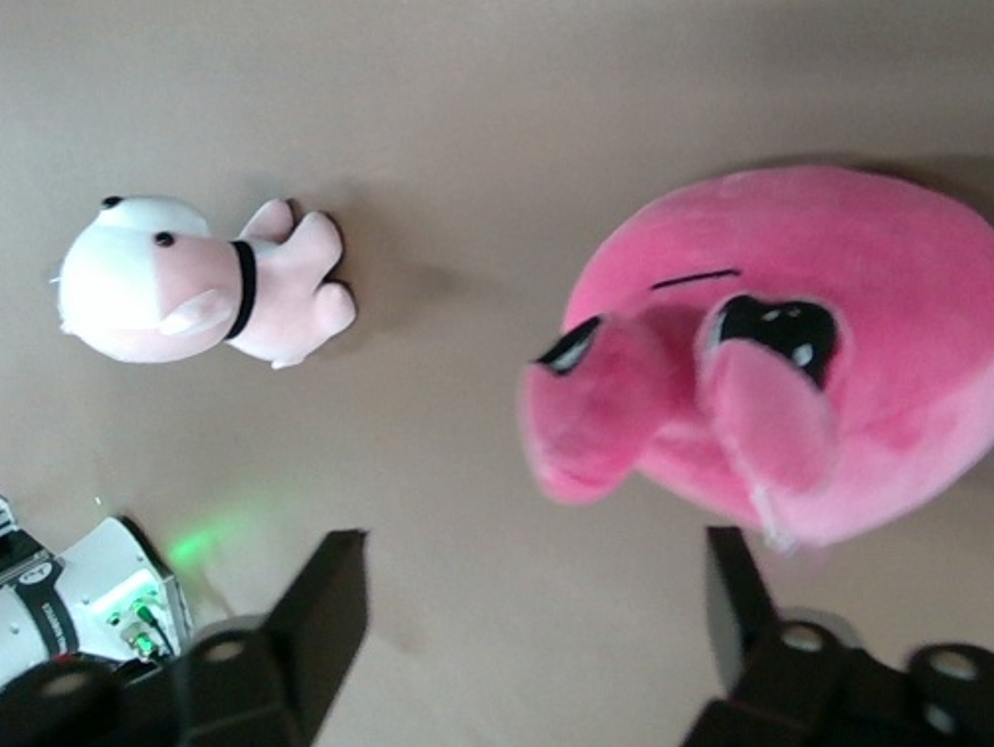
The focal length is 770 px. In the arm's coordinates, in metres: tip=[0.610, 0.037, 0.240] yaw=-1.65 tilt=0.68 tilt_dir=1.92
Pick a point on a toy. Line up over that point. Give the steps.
Toy: at (818, 355)
Spot straight below the gripper: (702, 401)
Gap right in the image ≈ 0.025 m
Gap up in the image ≈ 0.013 m
Image right, in the arm's axes = (cos(yaw), sin(yaw)) = (cos(-1.65), sin(-1.65)) = (-0.079, -0.997)
Image up, in the arm's axes = (-sin(yaw), cos(yaw)) = (0.997, -0.079)
Move = gap right × image right + gap up × image up = 0.025 × (-0.079, -0.997) + 0.013 × (0.997, -0.079) = (0.011, -0.026) m
Target = tip + move = (0.610, 0.037) + (0.011, -0.026) = (0.621, 0.011) m
Length of the move = √(0.011² + (-0.026)²) = 0.028 m
Lined up before moving (within 0.02 m)? 0.028 ≥ 0.02, so no
